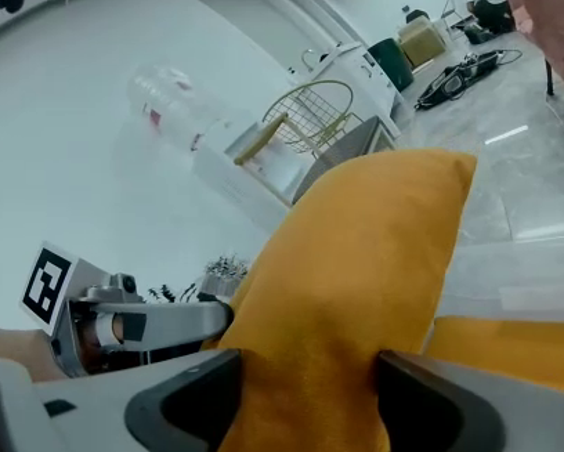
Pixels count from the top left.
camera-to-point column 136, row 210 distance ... 87.5 centimeters.
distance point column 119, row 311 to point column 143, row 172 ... 103.2 centimeters.
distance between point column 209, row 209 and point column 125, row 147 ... 53.5 centimeters.
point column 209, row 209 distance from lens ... 105.3 centimeters.
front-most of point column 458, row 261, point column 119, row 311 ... Point column 119, row 311.
